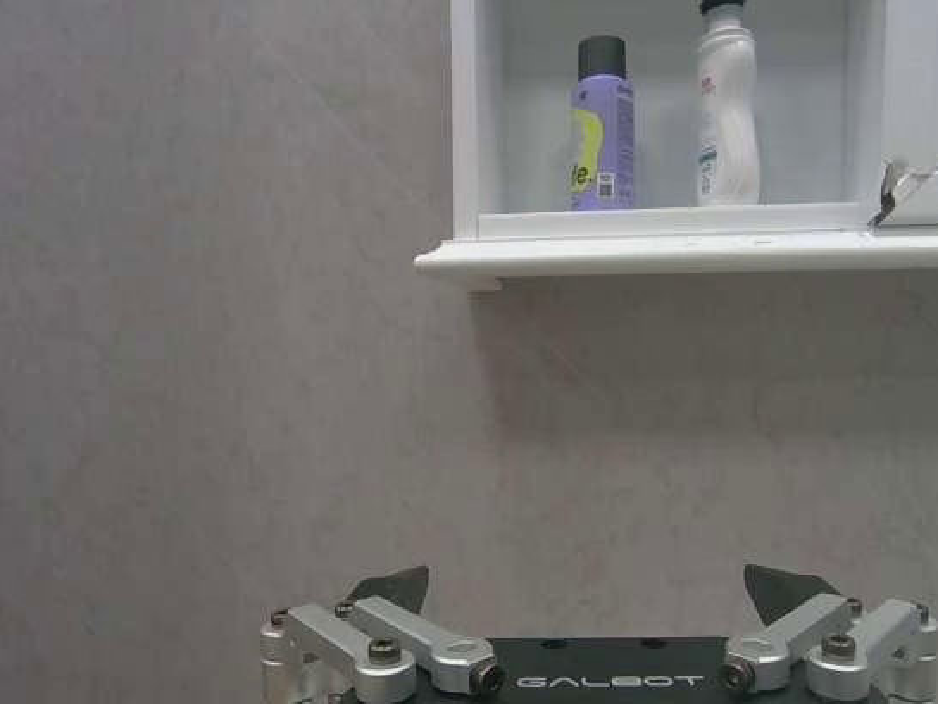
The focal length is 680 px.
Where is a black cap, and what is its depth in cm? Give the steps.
Position in the image: (602, 56)
Edges: (579, 58), (624, 56)
Apparent span = √((624 - 579)² + (58 - 56)²) = 45 px
Actual span ≈ 3.1 cm
Depth = focal length · actual span / apparent span = 680 · 3.1 / 45 = 46.8 cm
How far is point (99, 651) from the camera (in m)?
0.668
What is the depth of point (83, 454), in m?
0.649
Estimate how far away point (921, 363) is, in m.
0.523
